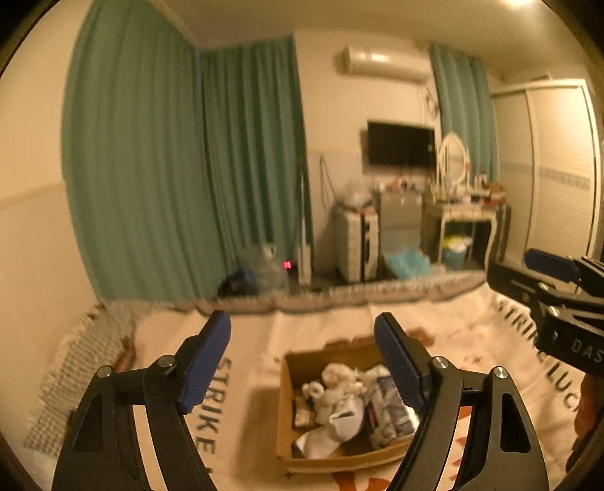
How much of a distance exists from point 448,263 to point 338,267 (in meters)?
1.08

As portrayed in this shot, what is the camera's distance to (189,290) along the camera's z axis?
57.85 inches

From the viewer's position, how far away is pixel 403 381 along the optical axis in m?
0.08

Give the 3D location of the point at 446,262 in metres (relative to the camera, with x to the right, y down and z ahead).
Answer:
(1.319, 0.075, 1.790)

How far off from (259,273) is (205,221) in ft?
2.17

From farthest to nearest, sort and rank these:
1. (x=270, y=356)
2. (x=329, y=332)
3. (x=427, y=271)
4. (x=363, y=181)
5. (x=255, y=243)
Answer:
(x=255, y=243), (x=363, y=181), (x=427, y=271), (x=329, y=332), (x=270, y=356)

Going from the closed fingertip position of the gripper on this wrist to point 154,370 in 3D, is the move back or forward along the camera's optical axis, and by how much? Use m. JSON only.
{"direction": "back", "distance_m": 0.064}

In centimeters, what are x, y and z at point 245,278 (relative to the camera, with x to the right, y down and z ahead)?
(-50.7, 23.5, 214.2)

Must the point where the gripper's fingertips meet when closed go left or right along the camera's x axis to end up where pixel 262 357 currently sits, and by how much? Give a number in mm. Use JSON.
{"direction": "left", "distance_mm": 77}

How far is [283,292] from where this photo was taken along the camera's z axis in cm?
179.9

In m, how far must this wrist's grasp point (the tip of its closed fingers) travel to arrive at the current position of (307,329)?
0.43

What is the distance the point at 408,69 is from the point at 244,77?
5.021 feet

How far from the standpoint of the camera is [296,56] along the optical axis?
160.2cm

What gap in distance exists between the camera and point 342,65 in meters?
1.62

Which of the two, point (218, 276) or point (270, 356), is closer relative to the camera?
point (270, 356)

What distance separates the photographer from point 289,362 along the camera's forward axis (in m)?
0.36

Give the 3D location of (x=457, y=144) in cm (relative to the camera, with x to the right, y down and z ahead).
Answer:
(158.7, -109.8, 174.9)

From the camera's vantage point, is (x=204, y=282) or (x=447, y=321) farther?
(x=204, y=282)

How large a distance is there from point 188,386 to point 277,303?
22.20 inches

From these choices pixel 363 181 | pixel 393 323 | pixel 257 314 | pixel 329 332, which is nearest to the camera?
pixel 393 323

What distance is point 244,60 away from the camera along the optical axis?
1.60m

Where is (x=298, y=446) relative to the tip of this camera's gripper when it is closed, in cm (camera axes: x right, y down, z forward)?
(-0.2, 26.1, 13.8)

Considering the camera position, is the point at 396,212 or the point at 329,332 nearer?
the point at 329,332

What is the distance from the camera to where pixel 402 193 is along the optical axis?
1686mm

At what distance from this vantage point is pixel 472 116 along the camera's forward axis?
1.61m

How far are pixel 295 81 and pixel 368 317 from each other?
2083 millimetres

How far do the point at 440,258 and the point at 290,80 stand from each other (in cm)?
212.7
